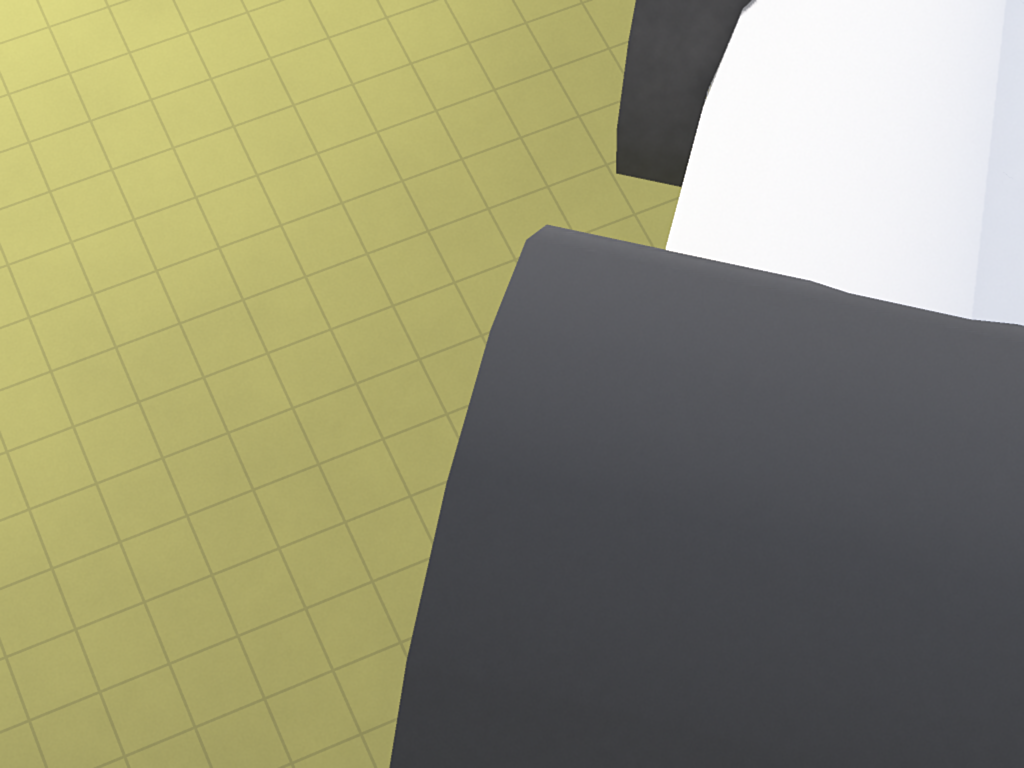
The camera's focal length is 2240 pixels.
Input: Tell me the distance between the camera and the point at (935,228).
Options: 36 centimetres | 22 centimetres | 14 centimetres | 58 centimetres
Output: 36 centimetres
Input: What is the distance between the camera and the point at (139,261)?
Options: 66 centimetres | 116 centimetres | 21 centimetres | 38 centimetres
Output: 66 centimetres
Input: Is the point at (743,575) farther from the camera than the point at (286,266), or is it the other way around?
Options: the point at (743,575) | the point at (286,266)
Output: the point at (286,266)
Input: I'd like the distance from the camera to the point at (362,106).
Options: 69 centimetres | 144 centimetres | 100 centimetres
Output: 69 centimetres
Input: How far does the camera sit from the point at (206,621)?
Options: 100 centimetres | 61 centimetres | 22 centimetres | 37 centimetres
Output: 61 centimetres
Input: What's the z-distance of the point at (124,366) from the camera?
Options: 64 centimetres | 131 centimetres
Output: 64 centimetres
